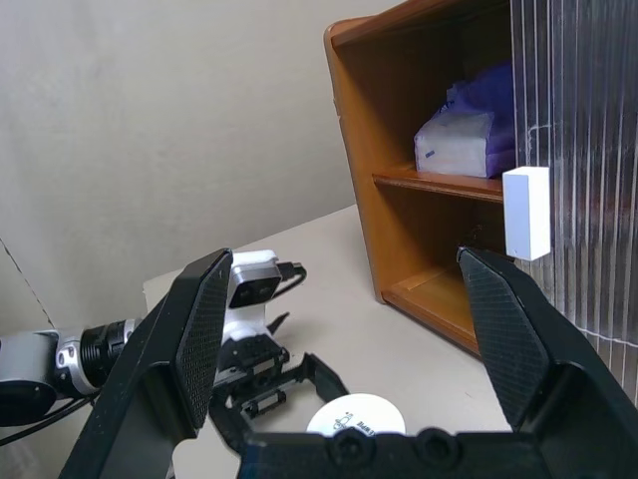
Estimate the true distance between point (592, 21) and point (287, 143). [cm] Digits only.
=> 76.3
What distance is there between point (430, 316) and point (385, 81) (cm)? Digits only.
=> 23.5
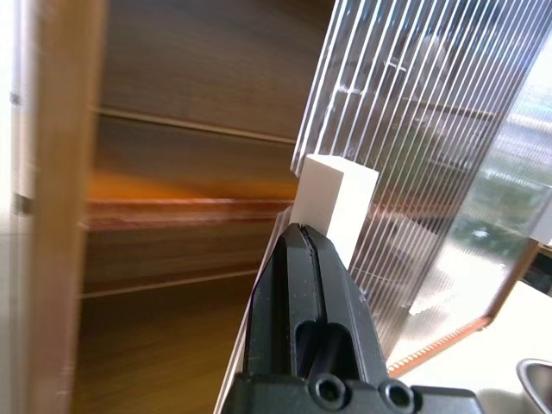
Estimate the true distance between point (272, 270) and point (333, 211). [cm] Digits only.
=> 2.7
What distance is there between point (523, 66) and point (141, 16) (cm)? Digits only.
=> 24.1
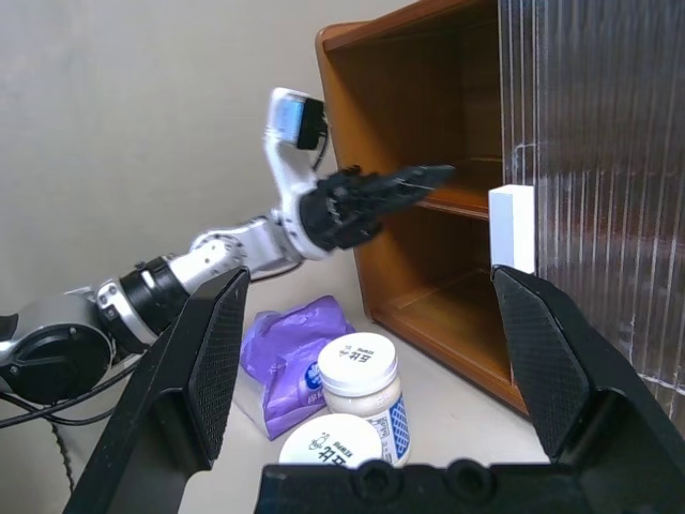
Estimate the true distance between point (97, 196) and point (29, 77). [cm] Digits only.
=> 22.7
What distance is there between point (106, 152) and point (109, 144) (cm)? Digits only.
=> 1.7
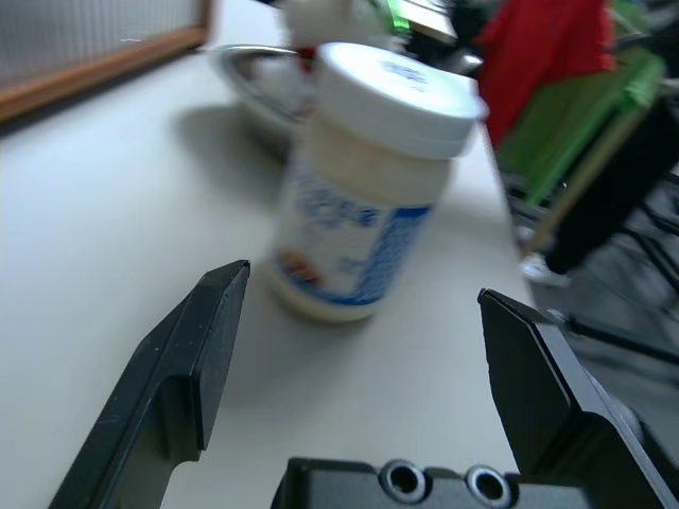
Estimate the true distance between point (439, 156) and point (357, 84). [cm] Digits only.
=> 4.2
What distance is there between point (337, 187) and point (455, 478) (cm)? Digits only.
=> 12.5
